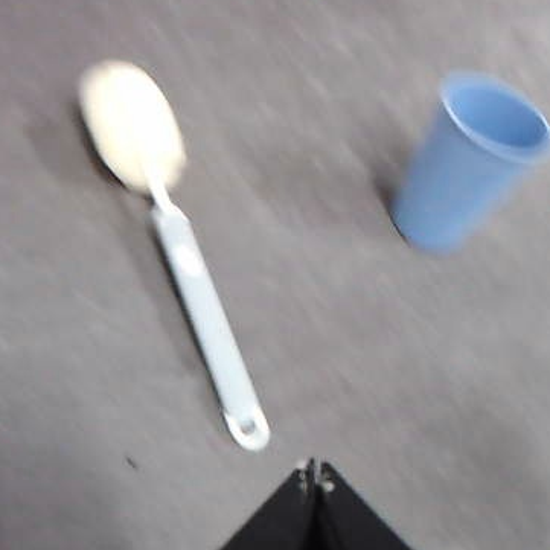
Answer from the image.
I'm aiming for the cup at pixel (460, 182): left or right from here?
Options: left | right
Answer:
right
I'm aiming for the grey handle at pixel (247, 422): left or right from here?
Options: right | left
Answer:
left
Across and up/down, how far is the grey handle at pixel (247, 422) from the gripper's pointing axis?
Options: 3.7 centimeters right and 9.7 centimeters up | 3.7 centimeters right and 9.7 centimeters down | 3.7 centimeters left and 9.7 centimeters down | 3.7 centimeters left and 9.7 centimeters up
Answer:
3.7 centimeters left and 9.7 centimeters down
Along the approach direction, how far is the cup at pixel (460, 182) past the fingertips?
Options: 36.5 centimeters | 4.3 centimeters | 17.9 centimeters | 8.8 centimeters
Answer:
36.5 centimeters
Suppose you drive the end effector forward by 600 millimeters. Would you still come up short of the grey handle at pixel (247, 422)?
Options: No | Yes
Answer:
No
